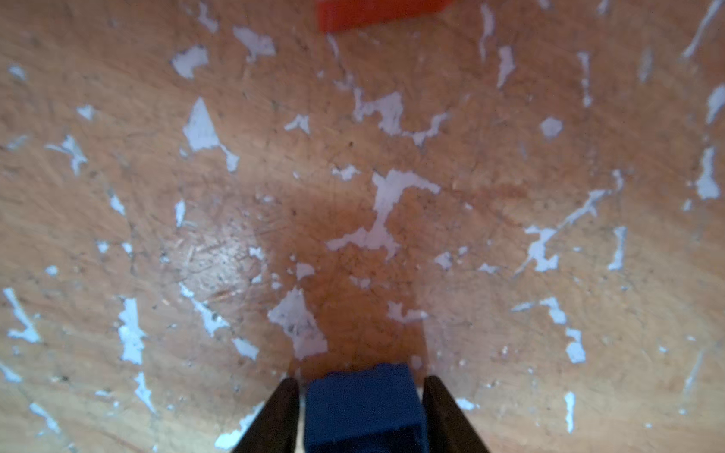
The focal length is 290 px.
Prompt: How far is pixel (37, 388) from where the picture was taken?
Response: Looks like 0.08 m.

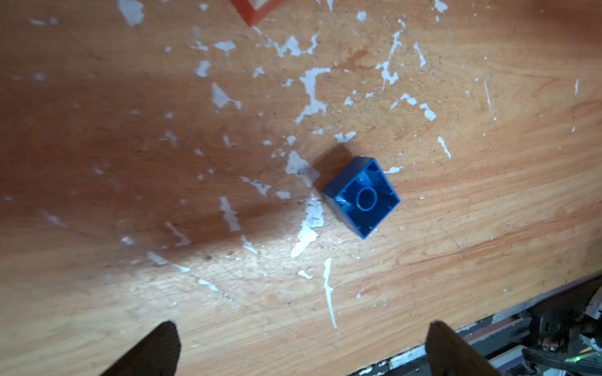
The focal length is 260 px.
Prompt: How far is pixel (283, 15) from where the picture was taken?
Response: Looks like 0.14 m.

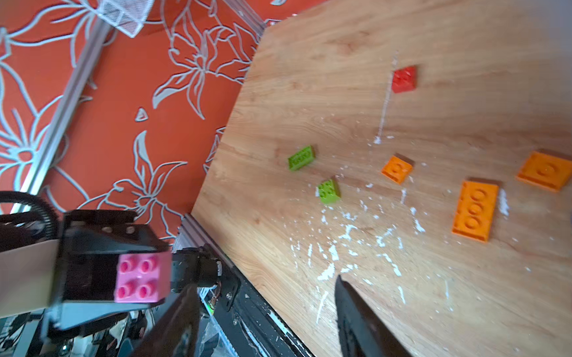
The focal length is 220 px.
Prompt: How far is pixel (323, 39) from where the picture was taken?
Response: Looks like 0.58 m.

